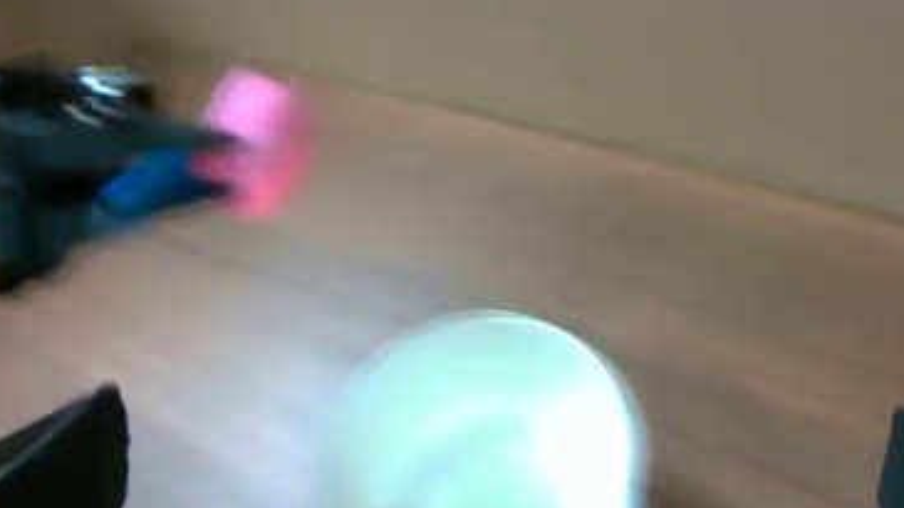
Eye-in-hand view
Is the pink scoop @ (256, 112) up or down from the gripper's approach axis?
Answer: Down.
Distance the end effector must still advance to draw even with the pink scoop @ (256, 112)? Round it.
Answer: About 29 centimetres.
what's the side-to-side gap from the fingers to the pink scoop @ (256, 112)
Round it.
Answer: 13 centimetres left.
